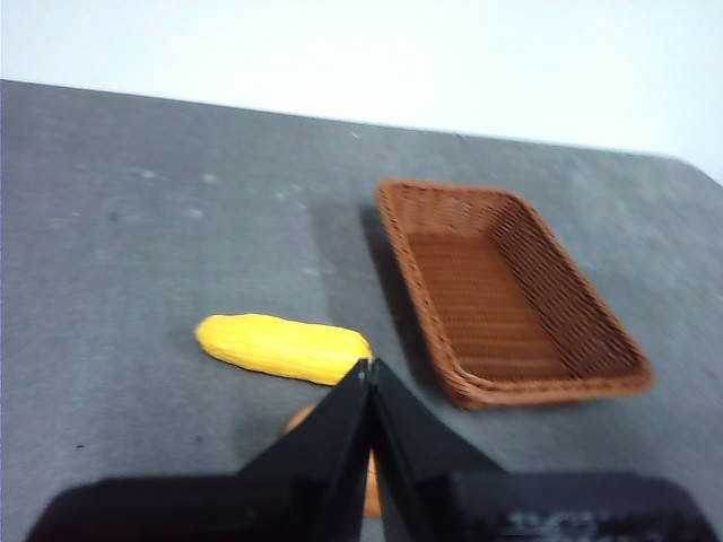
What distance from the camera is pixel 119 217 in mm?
507

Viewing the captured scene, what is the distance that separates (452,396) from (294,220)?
271 mm

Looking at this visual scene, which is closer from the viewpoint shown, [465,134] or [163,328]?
[163,328]

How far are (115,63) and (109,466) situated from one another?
1.782ft

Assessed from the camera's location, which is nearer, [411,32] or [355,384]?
[355,384]

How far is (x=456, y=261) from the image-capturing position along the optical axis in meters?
0.589

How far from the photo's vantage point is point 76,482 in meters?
0.317

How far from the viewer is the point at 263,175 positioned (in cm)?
63.1

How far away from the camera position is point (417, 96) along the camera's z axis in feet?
2.683

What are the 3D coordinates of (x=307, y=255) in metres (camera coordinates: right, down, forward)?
(-0.065, -0.017, 0.537)

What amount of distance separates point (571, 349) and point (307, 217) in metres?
0.313

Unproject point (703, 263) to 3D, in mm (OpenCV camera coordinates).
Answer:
(483, -12, 748)

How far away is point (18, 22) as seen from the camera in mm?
603

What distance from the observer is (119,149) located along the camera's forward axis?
0.593 m

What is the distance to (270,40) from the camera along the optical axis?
69.8 centimetres

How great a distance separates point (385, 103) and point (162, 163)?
1.213 ft

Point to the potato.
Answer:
(372,492)

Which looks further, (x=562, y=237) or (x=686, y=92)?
(x=686, y=92)
